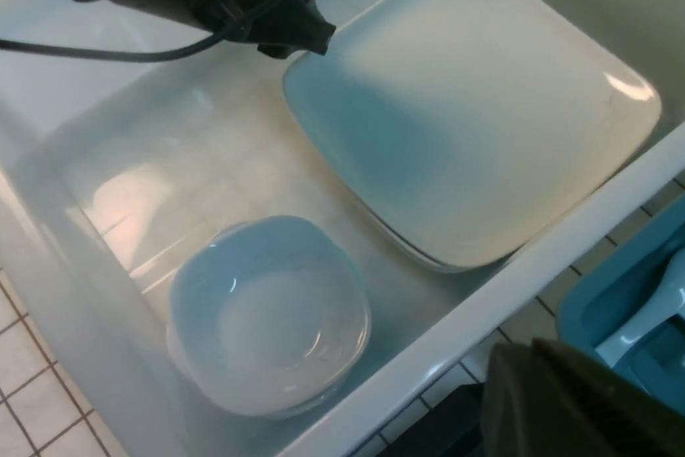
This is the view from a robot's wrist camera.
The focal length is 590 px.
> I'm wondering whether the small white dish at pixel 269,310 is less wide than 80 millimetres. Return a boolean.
false
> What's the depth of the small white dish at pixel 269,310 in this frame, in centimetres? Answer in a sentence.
The depth of the small white dish at pixel 269,310 is 41.4 centimetres.
